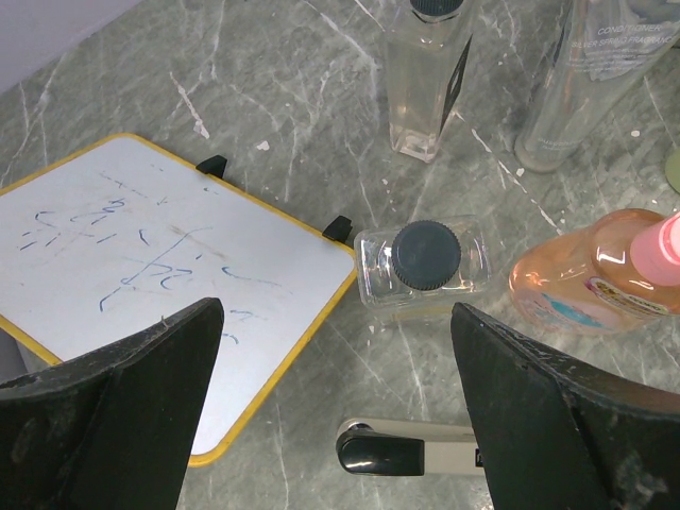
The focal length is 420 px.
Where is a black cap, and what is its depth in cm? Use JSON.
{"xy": [426, 249], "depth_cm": 21.0}
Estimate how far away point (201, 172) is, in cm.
41.0
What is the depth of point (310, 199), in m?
0.42
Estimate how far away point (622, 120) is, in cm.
39.3
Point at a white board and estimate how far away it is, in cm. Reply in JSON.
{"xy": [119, 238], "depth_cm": 34.2}
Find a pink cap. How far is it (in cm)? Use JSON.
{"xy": [655, 249], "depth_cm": 18.3}
